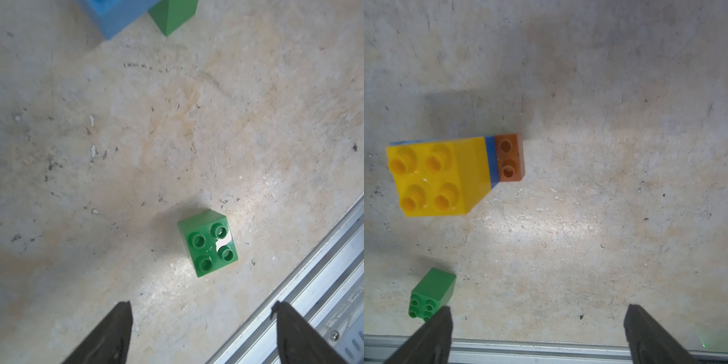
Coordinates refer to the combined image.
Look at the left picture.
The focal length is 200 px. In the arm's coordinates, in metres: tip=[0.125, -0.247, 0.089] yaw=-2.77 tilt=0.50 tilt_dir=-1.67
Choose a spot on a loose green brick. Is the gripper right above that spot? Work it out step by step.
Loose green brick: at (207, 244)
Spot straight below the gripper: (174, 253)
Gap right in the picture ≈ 0.017 m
Gap up in the picture ≈ 0.017 m
Picture right, in the arm's axes = (cos(yaw), sin(yaw)) = (cos(-2.77), sin(-2.77)) = (-0.932, -0.363)
Picture up, in the arm's axes = (-sin(yaw), cos(yaw)) = (0.363, -0.932)
Move = gap right × picture right + gap up × picture up = 0.017 × (-0.932, -0.363) + 0.017 × (0.363, -0.932) = (-0.010, -0.022) m
New position = tip + move = (0.125, -0.247) + (-0.010, -0.022) = (0.115, -0.269) m
Length of the move = √((-0.010)² + (-0.022)²) = 0.024 m
Lined up (within 0.02 m)? 0.024 ≥ 0.02, so no
